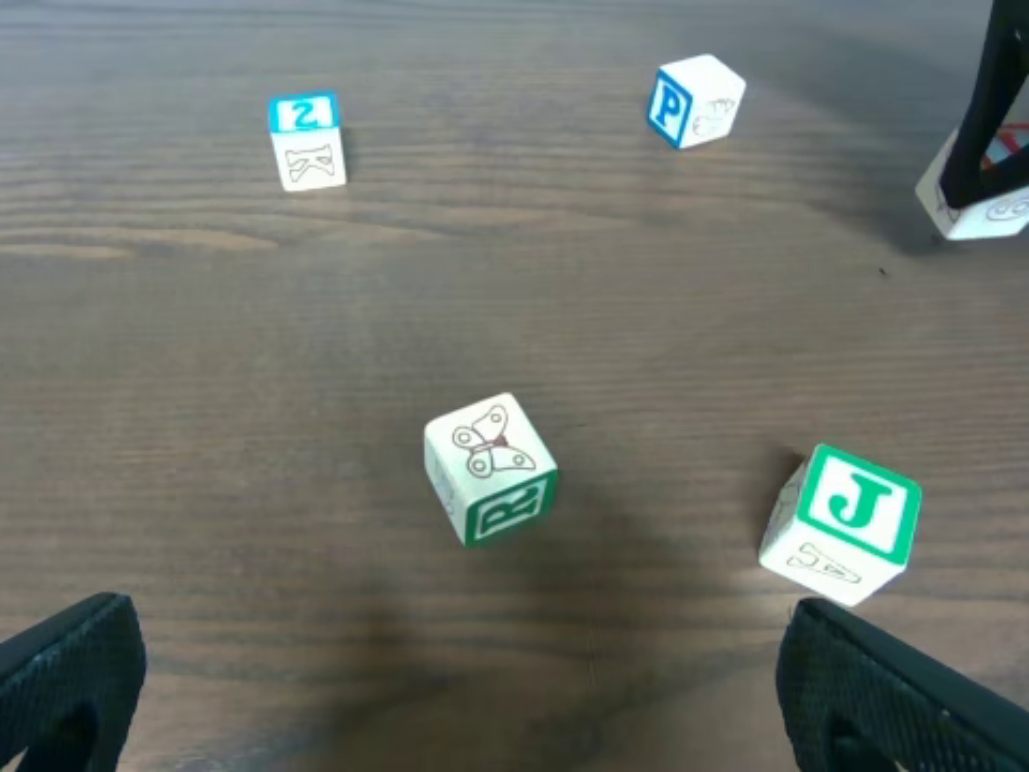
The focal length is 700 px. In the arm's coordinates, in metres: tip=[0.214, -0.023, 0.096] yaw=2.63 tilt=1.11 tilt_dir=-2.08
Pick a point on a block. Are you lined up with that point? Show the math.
Block: at (489, 464)
Going straight down, the gripper lands at: (446, 769)
Offset right in the image ≈ 0.011 m
Offset up in the image ≈ 0.073 m
Image right, in the arm's axes = (cos(yaw), sin(yaw)) = (cos(2.63), sin(2.63)) = (-0.872, 0.490)
Image up, in the arm's axes = (-sin(yaw), cos(yaw)) = (-0.490, -0.872)
Move = offset right · image right + offset up · image up = 0.011 · (-0.872, 0.490) + 0.073 · (-0.490, -0.872) = (-0.045, -0.058) m
Target = tip + move = (0.214, -0.023) + (-0.045, -0.058) = (0.169, -0.081) m
Length of the move = √((-0.045)² + (-0.058)²) = 0.073 m
Lined up (within 0.02 m)? 0.073 ≥ 0.02, so no
